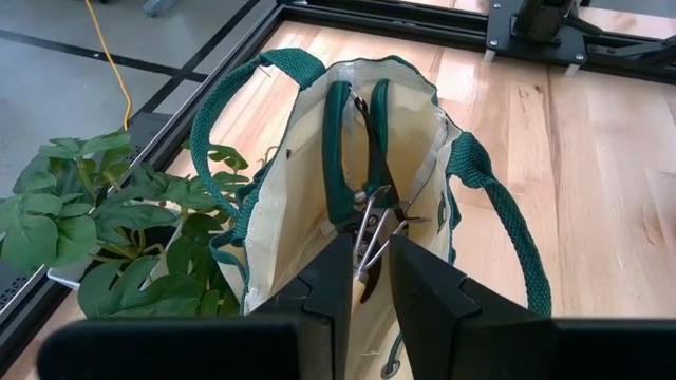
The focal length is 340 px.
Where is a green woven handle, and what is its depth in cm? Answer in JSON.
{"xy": [468, 167], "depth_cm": 16.6}
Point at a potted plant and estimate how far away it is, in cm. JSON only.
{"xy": [80, 231], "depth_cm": 17.1}
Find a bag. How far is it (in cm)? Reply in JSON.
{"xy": [414, 136], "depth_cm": 22.2}
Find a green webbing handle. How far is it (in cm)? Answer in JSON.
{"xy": [301, 67], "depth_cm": 19.0}
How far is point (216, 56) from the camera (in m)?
1.93
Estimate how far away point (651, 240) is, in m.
0.31
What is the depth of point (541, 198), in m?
0.34
